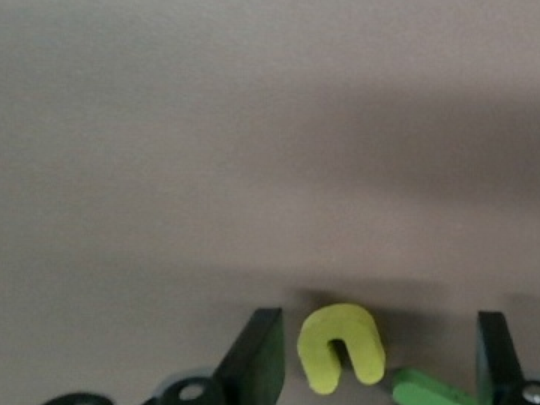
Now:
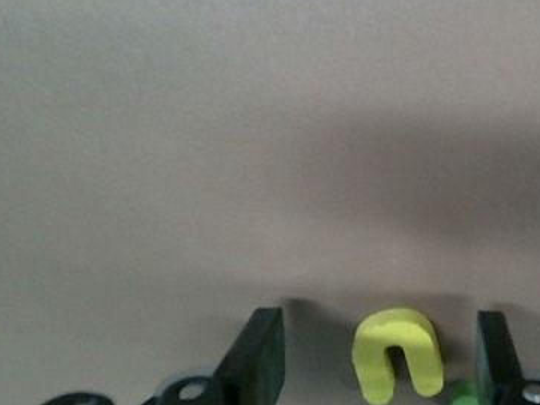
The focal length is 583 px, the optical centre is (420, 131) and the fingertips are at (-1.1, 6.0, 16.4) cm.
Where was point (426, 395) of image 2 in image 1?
[368, 383]
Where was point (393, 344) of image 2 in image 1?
[336, 336]
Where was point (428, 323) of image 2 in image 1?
[371, 314]
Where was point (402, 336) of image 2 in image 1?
[345, 328]
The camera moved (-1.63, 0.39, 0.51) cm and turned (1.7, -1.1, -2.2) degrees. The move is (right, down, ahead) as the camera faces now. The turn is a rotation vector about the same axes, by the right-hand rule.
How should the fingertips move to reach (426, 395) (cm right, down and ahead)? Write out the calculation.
Same point in image 1: (368, 383)
Lens distortion: small
With the camera's turn undone = (368, 383) rotated by (-1.7, 1.1, 2.2) degrees = (369, 401)
Shift in x = 369 - 426 = -57 px
Pixels from centre = 369 - 420 = -51 px
Depth = (focal length · move right - pixels from centre · move ahead) / shift = (583 · (-1.63) - (-51) · 0.51) / (-57) = (-950.29 - (-26.01)) / (-57) = -924.28 / (-57) = 16.2 cm
Right of the camera = (x - centre x) · depth / focal length = (426 - 420) · 16.2 / 583 = 0.2 cm
Down from the camera = (y - centre y) · depth / focal length = (395 - 131) · 16.2 / 583 = 7.3 cm
Offset = (right, down, depth) - fingertips = (0.2, 7.3, 16.2) - (-1.1, 6.0, 16.4) = (1.3, 1.3, -0.2) cm
Between the fingers? maybe
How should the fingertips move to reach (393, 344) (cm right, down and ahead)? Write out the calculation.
Same point in image 1: (336, 336)
Lens distortion: small
With the camera's turn undone = (336, 336) rotated by (-1.7, 1.1, 2.2) degrees = (338, 352)
Shift in x = 338 - 393 = -55 px
Pixels from centre = 338 - 420 = -82 px
Depth = (focal length · move right - pixels from centre · move ahead) / shift = (583 · (-1.63) - (-82) · 0.51) / (-55) = (-950.29 - (-41.82)) / (-55) = -908.47 / (-55) = 16.5 cm
Right of the camera = (x - centre x) · depth / focal length = (393 - 420) · 16.5 / 583 = -0.8 cm
Down from the camera = (y - centre y) · depth / focal length = (344 - 131) · 16.5 / 583 = 6.0 cm
Offset = (right, down, depth) - fingertips = (-0.8, 6.0, 16.5) - (-1.1, 6.0, 16.4) = (0.3, 0.0, 0.1) cm
Between the fingers? yes
